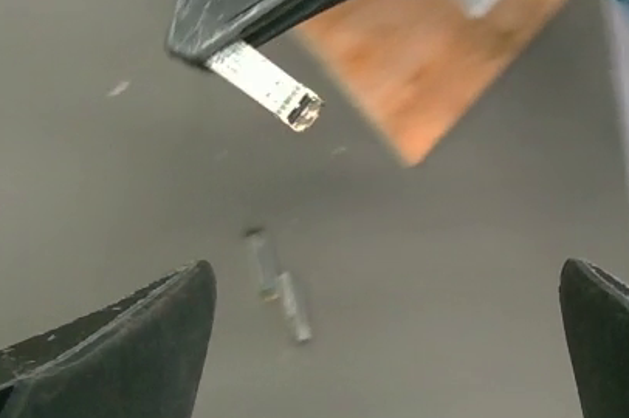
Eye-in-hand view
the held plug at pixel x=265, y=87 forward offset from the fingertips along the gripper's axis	3.1 in.
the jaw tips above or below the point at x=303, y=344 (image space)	Above.
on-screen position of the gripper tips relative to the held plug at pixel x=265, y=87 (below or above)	Below.
